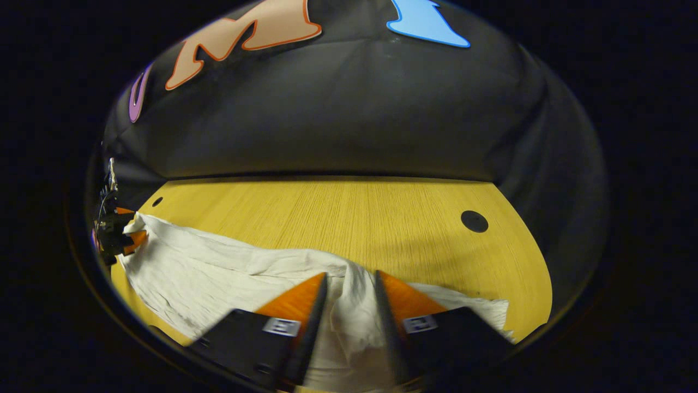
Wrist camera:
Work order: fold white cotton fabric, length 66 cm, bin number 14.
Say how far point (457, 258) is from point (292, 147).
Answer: ~322 mm
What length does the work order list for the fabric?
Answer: 66 cm
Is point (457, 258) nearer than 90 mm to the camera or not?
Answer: no
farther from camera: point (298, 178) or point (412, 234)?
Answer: The more distant is point (298, 178).
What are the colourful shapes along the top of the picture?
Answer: Large letters
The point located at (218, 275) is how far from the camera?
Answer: It's 160 mm away.
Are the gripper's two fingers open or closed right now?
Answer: Partly open
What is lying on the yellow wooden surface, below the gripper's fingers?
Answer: A white cloth
